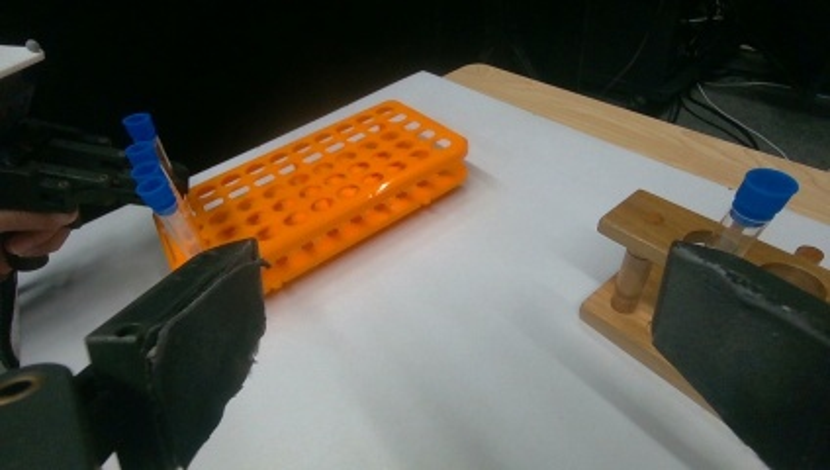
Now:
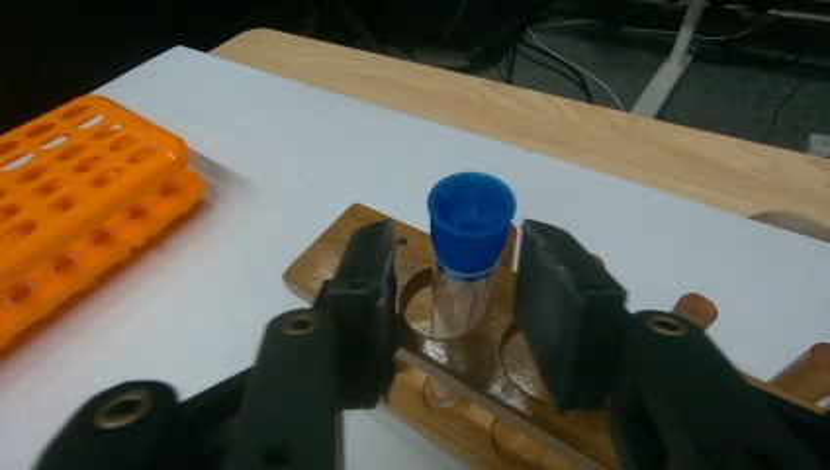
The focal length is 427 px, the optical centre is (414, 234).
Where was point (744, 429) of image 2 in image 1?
on the gripper
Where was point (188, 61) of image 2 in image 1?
[433, 83]
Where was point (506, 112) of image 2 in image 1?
[704, 157]
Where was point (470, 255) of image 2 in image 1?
[764, 208]
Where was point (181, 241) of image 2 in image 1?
[445, 208]
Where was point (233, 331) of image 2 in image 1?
[491, 271]
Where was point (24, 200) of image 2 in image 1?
[369, 161]
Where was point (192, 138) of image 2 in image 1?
hidden
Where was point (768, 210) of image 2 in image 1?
out of view
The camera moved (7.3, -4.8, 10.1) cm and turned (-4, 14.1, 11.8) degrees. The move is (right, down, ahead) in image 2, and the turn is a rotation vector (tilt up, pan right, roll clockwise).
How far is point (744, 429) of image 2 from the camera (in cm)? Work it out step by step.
Match in image 1: it moves with the camera, so can't triangulate
Depth: about 4.8 cm
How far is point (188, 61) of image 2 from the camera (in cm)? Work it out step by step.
Match in image 1: (433, 83)
Lens distortion: small
Corrected for the turn = (433, 83) rotated by (4, -14.1, -11.8) degrees = (290, 54)
Disparity in x = 290 - 188 = 102 px
Pixels from centre = 290 - 414 = -124 px
Depth = (focal length * move right - pixels from centre * move ahead) / disparity = (427 * 7.3 - (-124) * 10.1) / 102 = (3117.1 - (-1252.4)) / 102 = 4369.5 / 102 = 42.8 cm
